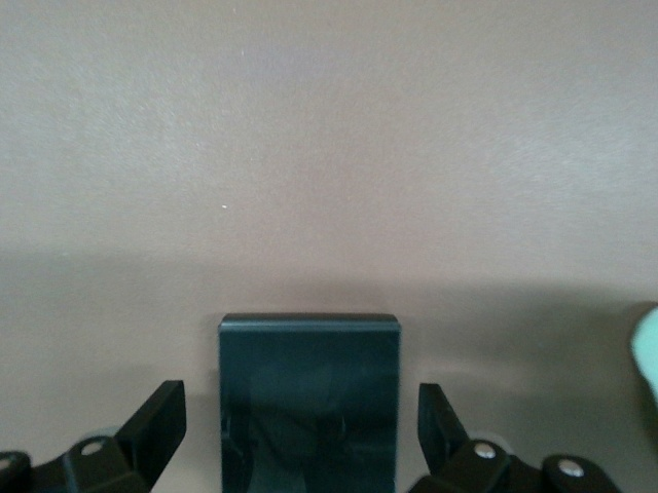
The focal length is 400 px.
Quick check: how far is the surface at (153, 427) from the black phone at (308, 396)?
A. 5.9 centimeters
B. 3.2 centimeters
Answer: A
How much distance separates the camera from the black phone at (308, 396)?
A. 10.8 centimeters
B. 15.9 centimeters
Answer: B
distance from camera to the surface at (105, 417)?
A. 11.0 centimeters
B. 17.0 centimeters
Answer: B
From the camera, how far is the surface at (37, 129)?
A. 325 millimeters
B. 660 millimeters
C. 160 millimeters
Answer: C
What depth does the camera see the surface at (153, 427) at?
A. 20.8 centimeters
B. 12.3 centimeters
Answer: B
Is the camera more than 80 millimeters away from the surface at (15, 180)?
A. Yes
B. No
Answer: A
